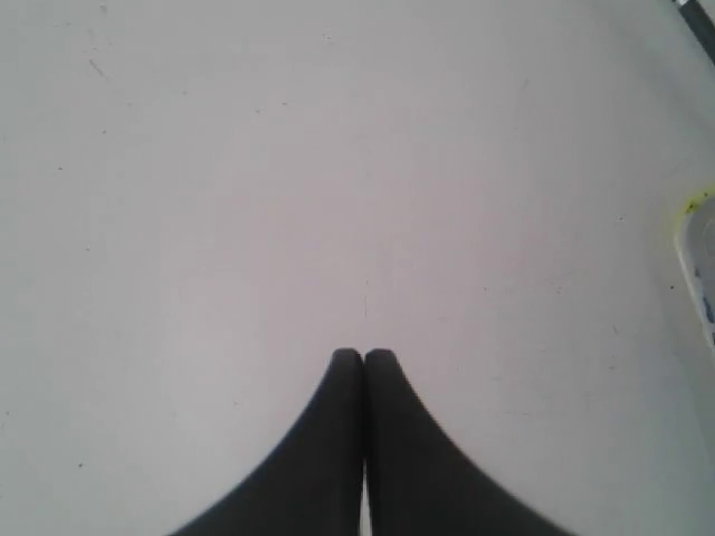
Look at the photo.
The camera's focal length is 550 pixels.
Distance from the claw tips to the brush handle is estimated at 11.5 inches.
